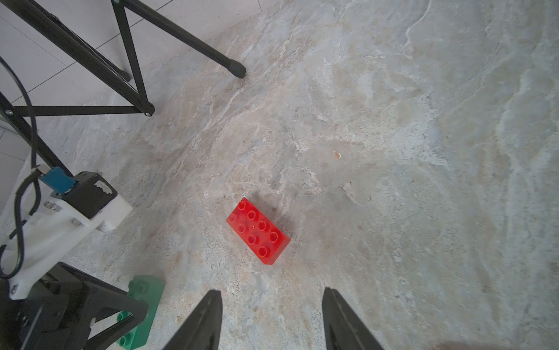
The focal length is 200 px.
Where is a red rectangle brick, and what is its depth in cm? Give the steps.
Pixel: (258, 232)
Edges: (246, 244), (268, 219)
Span in the image = √((268 − 246)² + (244 − 219)²) = 33 px
Real span ≈ 3.1 cm
Distance = focal length × real span ÷ span in the image = 200 × 3.1 ÷ 33 = 18.8 cm
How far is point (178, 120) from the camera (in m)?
0.335
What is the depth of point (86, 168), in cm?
39.4
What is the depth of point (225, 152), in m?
0.273
